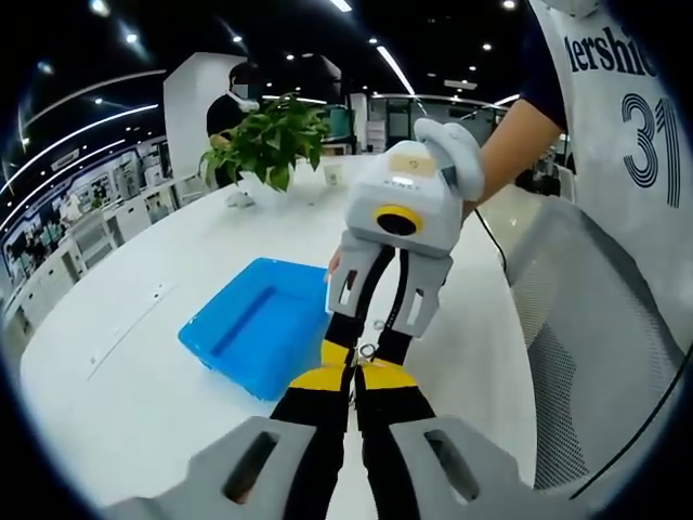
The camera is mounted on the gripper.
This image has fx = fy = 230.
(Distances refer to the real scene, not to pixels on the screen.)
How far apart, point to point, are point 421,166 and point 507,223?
310.4 centimetres.
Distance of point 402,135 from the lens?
550.3 centimetres.
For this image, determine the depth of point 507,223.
244.7 centimetres.
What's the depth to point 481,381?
18.6 centimetres.
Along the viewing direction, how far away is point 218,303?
24.3 centimetres.
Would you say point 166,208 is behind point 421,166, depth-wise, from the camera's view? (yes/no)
Yes.
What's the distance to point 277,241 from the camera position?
47.5 centimetres.
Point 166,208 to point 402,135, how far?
577.5 centimetres.
